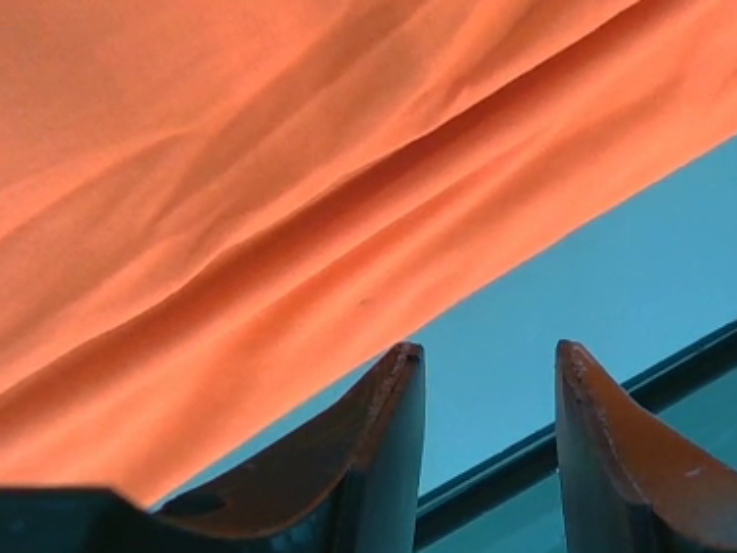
The dark rail @ (708, 355) — depth?
Options: 24.6 inches | 14.9 inches
14.9 inches

What's the length of the vector from the point at (24, 452) to the dark rail @ (708, 355)?
Options: 18.9 inches | 12.2 inches
12.2 inches

the depth at the point at (120, 238)?
Options: 2.4 inches | 14.0 inches | 7.7 inches | 4.3 inches
7.7 inches

Check whether the distance from the camera to the point at (24, 452) is below 4 inches.
Options: Yes | No
No

distance from camera to the point at (204, 338)?
Options: 8.7 inches | 3.9 inches | 5.8 inches
8.7 inches

So how much further back is the point at (51, 481) than the point at (57, 202), then?
Options: 2.0 inches | 5.4 inches | 8.9 inches | 3.3 inches
2.0 inches

Find the distance between the point at (118, 275) and the camera.
Options: 3.9 inches | 15.9 inches | 32.0 inches | 7.9 inches
7.9 inches

the depth at the point at (700, 167)?
Options: 6.7 inches | 10.6 inches | 4.2 inches | 2.6 inches
10.6 inches

